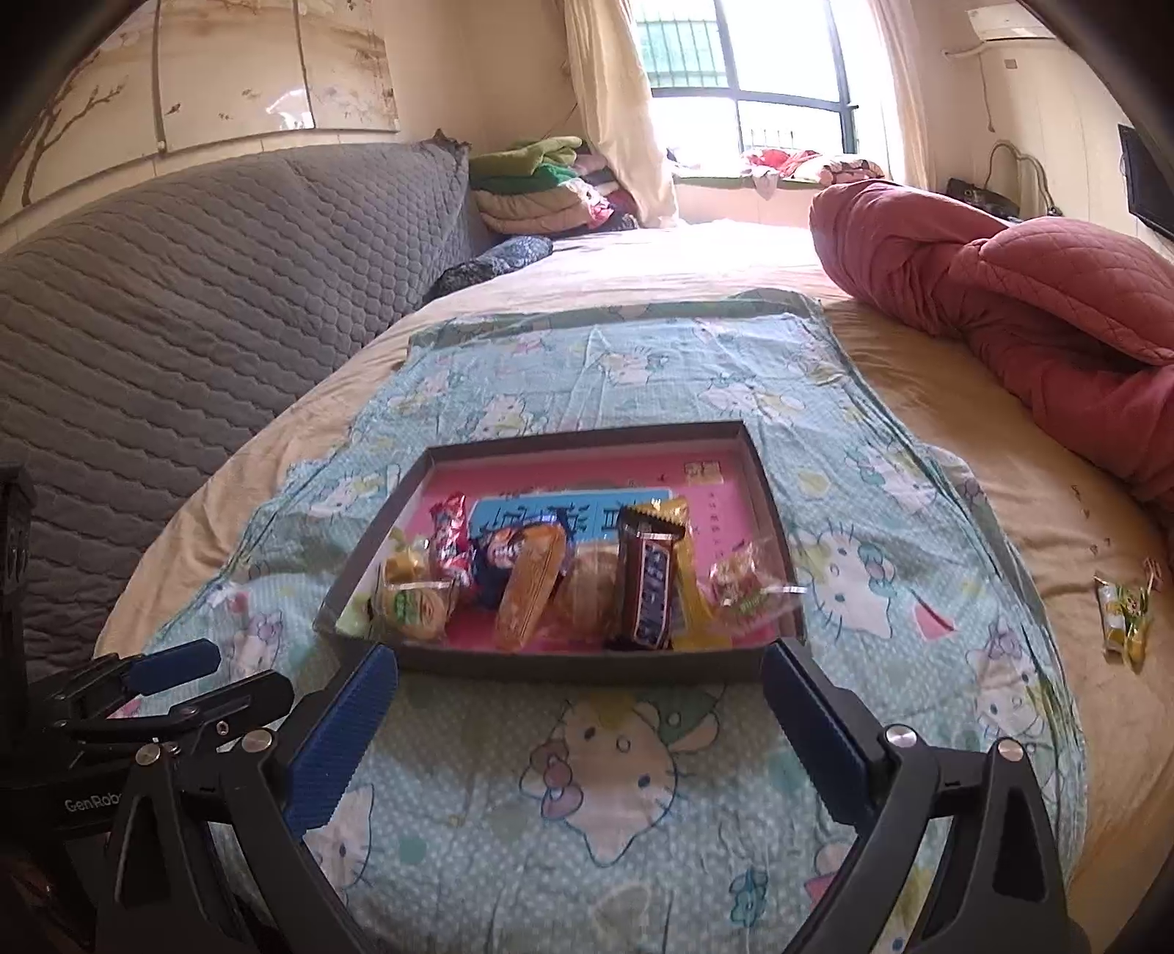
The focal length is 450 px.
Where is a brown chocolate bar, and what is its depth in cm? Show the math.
Pixel: (646, 579)
Endpoints: (616, 577), (673, 580)
Apparent size = √((673 − 616)² + (580 − 577)²) = 57 px
True size ≈ 3.1 cm
Distance = focal length × true size / apparent size = 450 × 3.1 / 57 = 24.5 cm
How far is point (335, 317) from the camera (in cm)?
82.9
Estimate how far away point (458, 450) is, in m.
0.425
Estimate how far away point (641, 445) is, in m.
0.395
